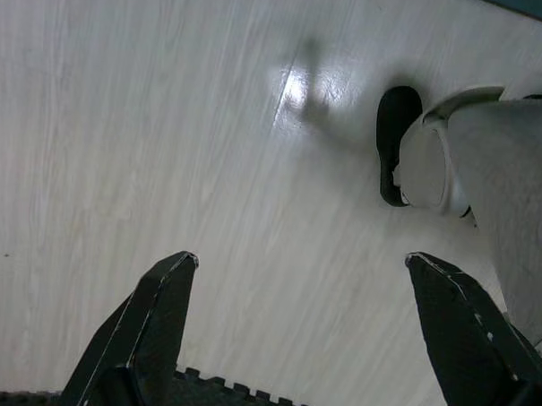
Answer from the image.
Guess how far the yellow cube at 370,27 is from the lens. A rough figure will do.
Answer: No yellow cube in view, so I can't say.
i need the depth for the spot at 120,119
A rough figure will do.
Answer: 605 mm.
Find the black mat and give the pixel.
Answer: 227,400
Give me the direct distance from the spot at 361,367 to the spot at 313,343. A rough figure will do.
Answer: 121 mm.
